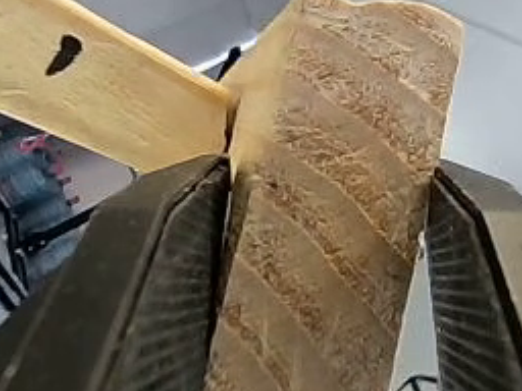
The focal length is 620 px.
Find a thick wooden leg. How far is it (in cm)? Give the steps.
Pixel: (345, 86)
Opposite edges: (232, 270), (401, 305)
Apparent size = √((401 − 232)² + (305 − 270)²) = 173 px
Actual size ≈ 2.7 cm
Distance from the camera = focal length × actual size / apparent size = 620 × 2.7 / 173 = 9.7 cm
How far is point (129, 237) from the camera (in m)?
0.072
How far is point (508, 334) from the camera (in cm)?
6.3
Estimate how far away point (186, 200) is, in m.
0.082
